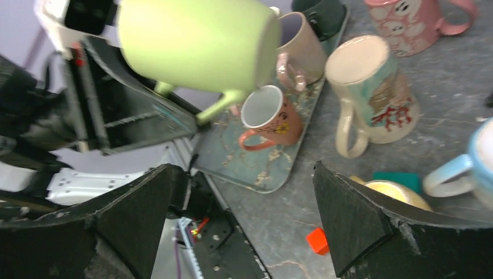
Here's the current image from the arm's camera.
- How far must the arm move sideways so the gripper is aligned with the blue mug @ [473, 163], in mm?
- 211 millimetres right
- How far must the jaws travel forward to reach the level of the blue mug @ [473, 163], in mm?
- 47 millimetres
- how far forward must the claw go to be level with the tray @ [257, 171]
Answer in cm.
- 18.5 centimetres
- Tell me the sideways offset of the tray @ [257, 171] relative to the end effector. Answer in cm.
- 2.6 centimetres right
